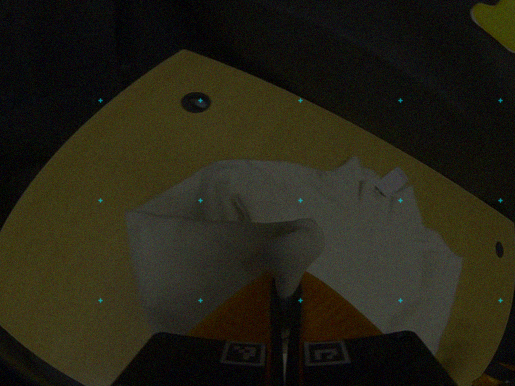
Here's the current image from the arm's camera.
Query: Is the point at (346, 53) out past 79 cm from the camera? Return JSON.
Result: {"answer": false}
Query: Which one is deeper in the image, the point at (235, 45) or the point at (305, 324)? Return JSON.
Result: {"answer": "point at (235, 45)"}
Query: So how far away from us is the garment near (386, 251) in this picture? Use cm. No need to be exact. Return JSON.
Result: {"answer_cm": 34}
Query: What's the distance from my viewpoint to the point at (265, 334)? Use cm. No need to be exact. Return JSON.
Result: {"answer_cm": 9}
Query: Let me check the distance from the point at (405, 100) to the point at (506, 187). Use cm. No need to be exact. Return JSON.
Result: {"answer_cm": 40}
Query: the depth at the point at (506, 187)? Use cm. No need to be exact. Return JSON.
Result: {"answer_cm": 40}
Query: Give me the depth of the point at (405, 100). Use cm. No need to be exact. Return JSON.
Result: {"answer_cm": 36}
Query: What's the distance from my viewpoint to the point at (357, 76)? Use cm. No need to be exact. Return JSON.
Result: {"answer_cm": 37}
